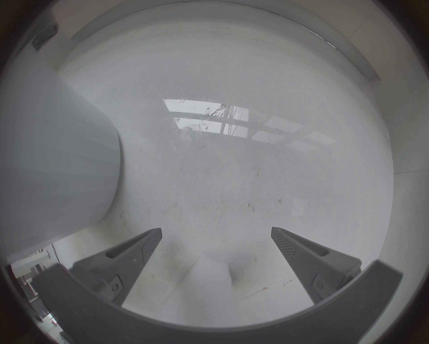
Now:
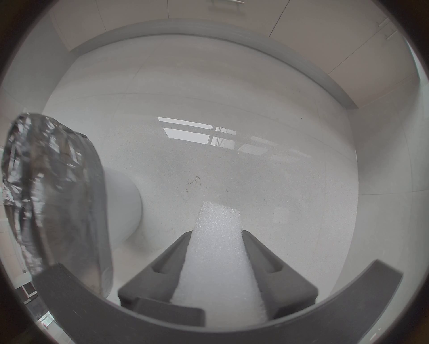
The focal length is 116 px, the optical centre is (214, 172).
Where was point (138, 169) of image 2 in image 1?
[125, 103]
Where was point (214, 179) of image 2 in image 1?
[255, 108]
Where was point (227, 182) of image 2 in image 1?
[277, 116]
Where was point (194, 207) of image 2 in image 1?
[222, 157]
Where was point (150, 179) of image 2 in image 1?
[143, 112]
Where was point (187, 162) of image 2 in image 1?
[206, 83]
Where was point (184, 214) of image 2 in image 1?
[202, 170]
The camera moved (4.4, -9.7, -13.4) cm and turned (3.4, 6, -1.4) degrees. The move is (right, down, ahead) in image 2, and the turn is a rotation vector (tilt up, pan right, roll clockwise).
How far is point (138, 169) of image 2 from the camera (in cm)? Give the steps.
Match in image 1: (125, 103)
Lens distortion: too large to triangulate
Depth ≈ 26.3 cm
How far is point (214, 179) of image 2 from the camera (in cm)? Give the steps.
Match in image 1: (255, 108)
Lens distortion: too large to triangulate
Depth ≈ 29.0 cm
